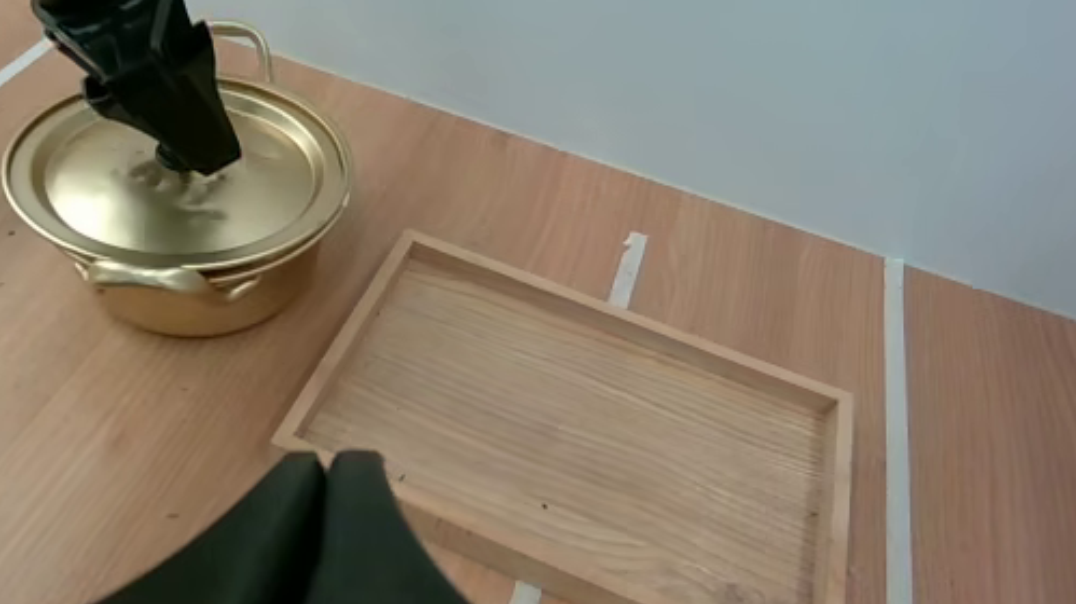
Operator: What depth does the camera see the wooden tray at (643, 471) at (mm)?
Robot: Somewhere near 411 mm.
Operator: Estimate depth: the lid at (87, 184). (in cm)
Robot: Depth: 41.6 cm.
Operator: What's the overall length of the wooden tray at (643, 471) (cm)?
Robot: About 26.0 cm, I think.
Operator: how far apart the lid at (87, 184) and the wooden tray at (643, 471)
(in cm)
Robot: Estimated: 31.1 cm.
